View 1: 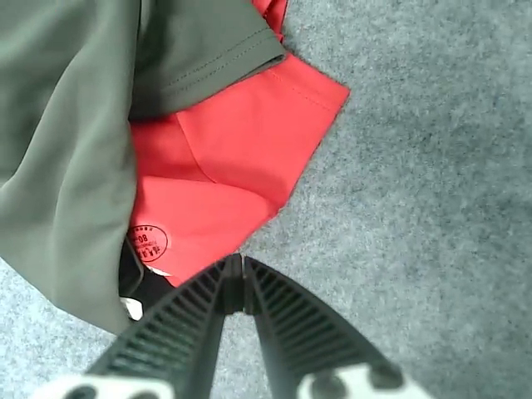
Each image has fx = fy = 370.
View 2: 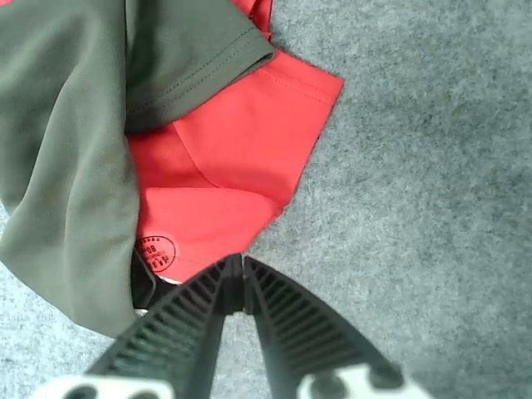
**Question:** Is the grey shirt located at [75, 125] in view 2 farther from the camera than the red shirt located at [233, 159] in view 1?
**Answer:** No.

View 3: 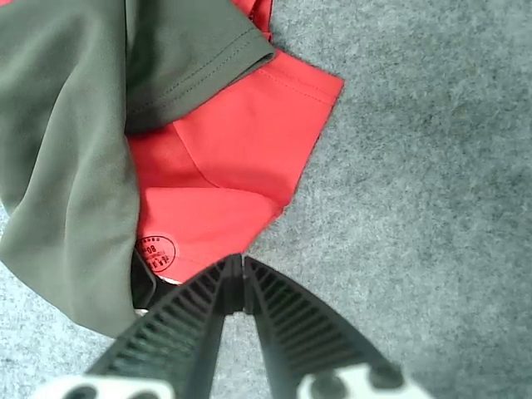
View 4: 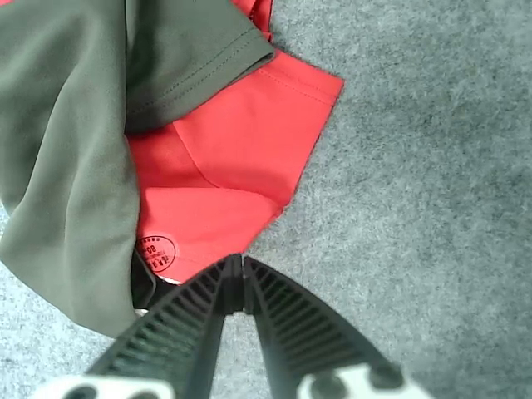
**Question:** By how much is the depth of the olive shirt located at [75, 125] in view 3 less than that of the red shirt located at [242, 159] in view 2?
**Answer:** 36 mm.

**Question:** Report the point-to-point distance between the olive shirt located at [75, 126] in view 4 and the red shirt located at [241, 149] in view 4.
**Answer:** Roughly 94 mm.

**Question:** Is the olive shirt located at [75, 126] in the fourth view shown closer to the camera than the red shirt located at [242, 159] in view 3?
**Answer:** Yes.

